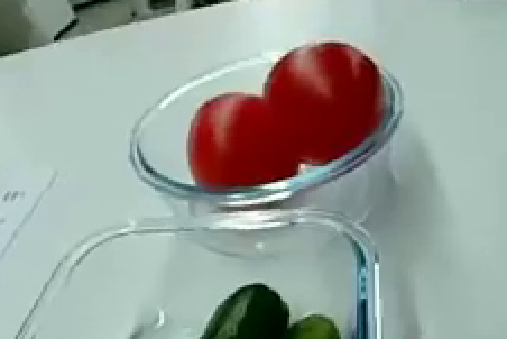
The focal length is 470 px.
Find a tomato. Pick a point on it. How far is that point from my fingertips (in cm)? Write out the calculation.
Where the fingertips would meet: pixel (178, 307), depth ≈ 12.4 cm
Tomato: pixel (324, 86), depth ≈ 22.4 cm
Ahead = object depth − fingertip depth = 22.4 − 12.4 = 10.0 cm
Right of the fingertips ≈ 6.9 cm
Down from the fingertips ≈ -6.9 cm
Total distance = √(ahead² + right² + down²) = √(10.0² + 6.9² + (-6.9)²) = 14.0 cm
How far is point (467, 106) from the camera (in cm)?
32.5
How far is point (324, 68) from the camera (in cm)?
22.7
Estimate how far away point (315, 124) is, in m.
0.225
